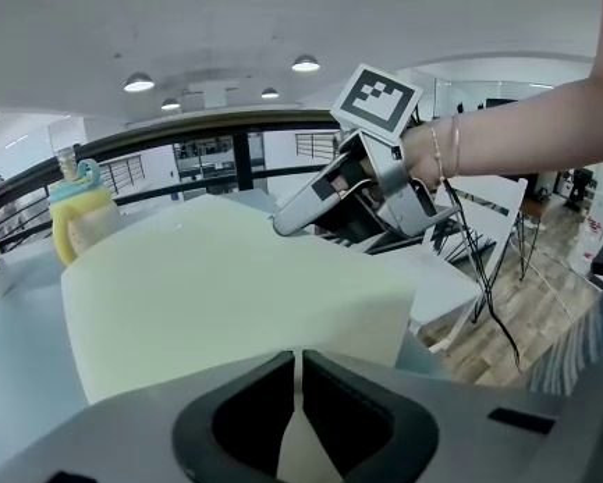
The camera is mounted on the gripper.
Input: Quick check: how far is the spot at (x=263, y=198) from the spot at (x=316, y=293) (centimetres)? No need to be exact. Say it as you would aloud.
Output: fifty-one centimetres
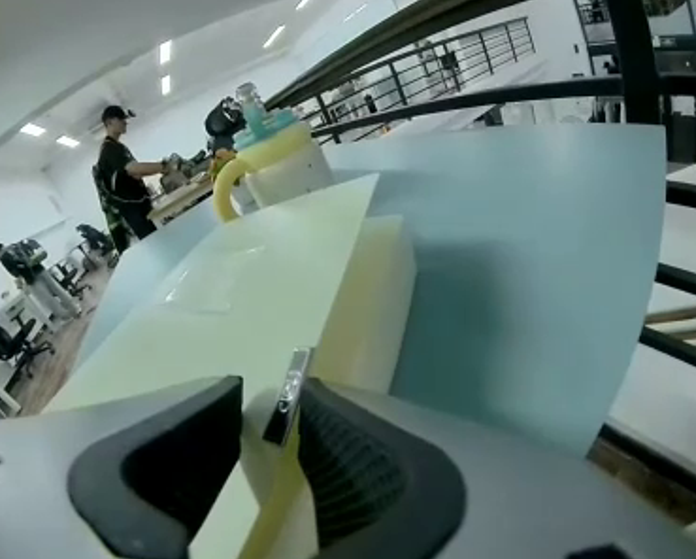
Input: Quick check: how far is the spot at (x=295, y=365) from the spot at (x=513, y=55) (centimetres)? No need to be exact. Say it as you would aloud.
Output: six hundred seventy-seven centimetres
